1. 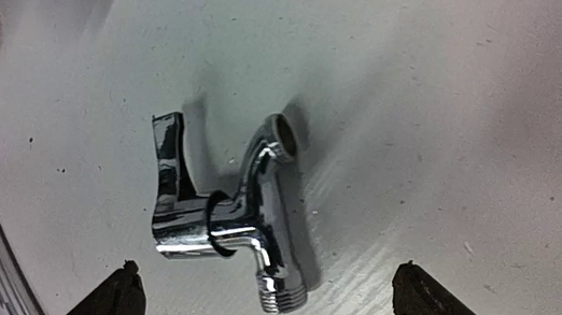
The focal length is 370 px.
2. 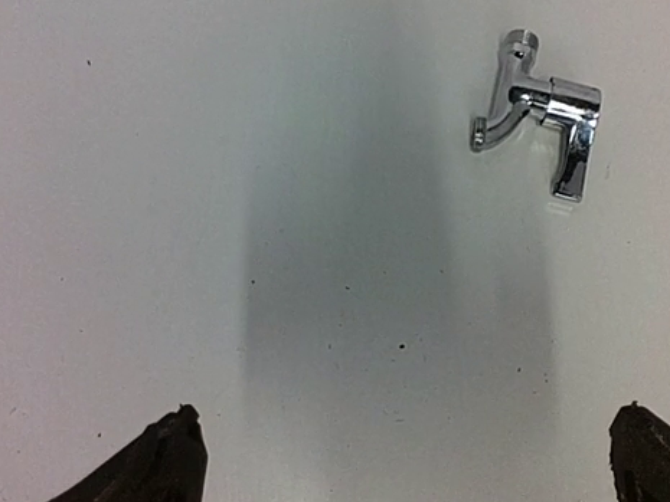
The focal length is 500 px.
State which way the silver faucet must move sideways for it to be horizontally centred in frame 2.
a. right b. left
b
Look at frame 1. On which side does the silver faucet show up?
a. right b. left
b
